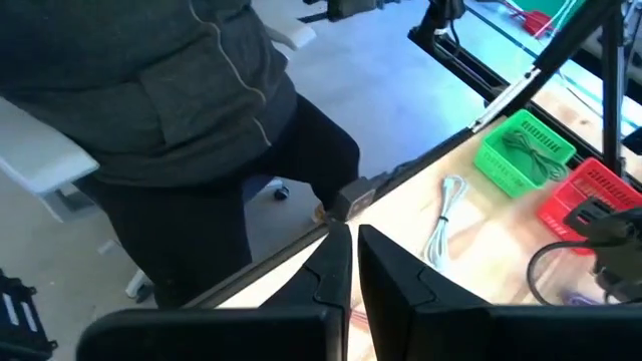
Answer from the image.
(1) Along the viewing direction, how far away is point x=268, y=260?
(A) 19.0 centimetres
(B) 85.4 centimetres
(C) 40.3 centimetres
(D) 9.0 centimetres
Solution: C
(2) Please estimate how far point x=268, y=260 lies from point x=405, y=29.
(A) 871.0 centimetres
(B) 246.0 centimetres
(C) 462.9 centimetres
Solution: B
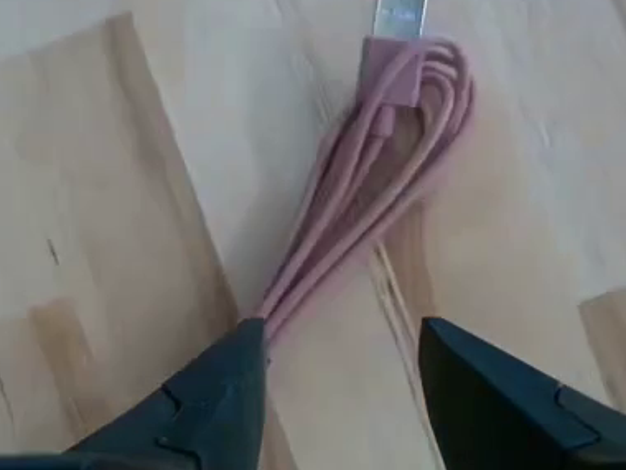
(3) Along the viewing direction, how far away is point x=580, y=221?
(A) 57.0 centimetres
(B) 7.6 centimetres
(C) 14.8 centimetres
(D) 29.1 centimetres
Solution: C
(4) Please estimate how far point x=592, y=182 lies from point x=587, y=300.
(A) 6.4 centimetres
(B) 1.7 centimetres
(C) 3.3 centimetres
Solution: C
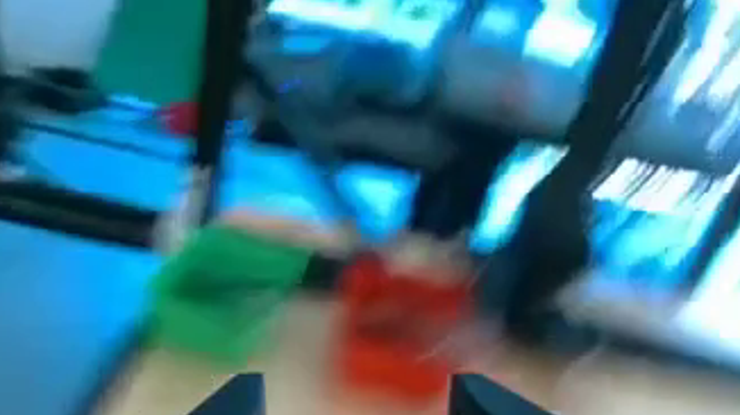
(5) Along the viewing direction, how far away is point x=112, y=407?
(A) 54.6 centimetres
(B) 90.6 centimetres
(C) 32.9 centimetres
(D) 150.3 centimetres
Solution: A
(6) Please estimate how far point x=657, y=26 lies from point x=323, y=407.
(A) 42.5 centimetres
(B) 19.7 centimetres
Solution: A
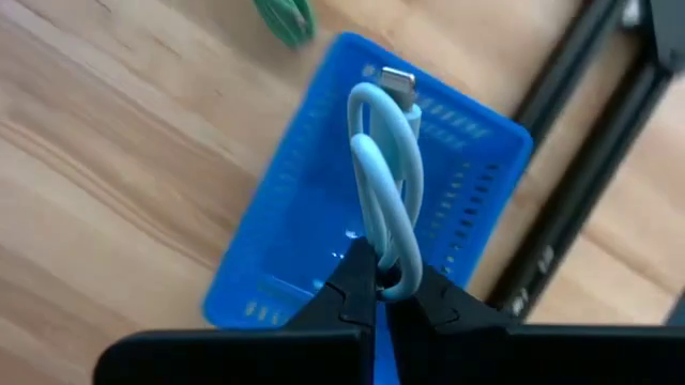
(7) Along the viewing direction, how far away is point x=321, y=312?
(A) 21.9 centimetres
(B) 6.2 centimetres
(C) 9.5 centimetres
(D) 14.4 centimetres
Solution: B
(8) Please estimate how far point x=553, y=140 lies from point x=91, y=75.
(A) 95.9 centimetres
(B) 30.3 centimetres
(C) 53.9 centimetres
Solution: B
